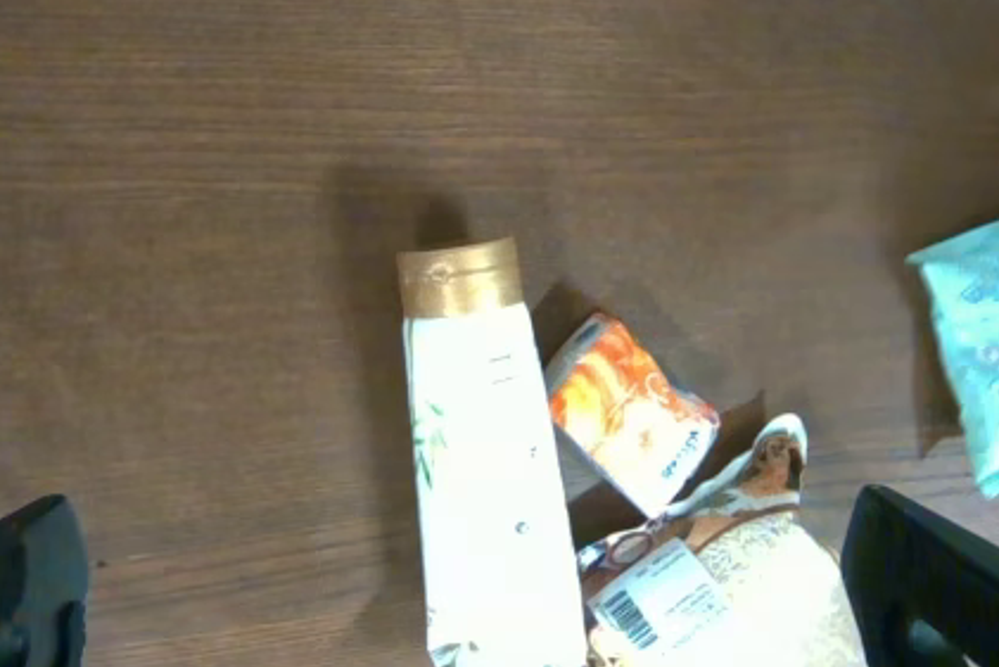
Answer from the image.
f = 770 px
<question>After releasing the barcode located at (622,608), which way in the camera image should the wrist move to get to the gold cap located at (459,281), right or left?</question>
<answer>Left</answer>
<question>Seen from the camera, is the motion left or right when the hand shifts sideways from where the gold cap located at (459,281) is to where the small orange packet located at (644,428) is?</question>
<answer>Right</answer>
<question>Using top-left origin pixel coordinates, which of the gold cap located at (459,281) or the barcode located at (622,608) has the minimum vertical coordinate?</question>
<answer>The gold cap</answer>
